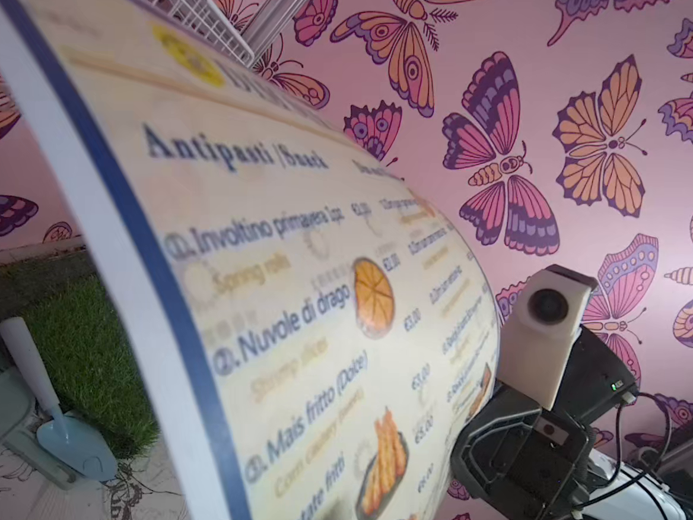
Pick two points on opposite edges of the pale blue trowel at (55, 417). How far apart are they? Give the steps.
Actual size ≈ 17.7 cm
Edge pixels: (3, 340), (97, 479)
Size in pixels = √((97 − 3)² + (479 − 340)²) = 168 px
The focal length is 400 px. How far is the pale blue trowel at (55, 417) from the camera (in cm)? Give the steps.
Depth = focal length × actual size ÷ size in pixels = 400 × 17.7 ÷ 168 = 42.1 cm
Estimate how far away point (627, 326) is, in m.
0.72
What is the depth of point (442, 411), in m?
0.14
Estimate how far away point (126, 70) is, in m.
0.06
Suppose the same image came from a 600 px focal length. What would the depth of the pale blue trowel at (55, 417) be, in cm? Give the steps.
Depth = focal length × actual size ÷ size in pixels = 600 × 17.7 ÷ 168 = 63.2 cm
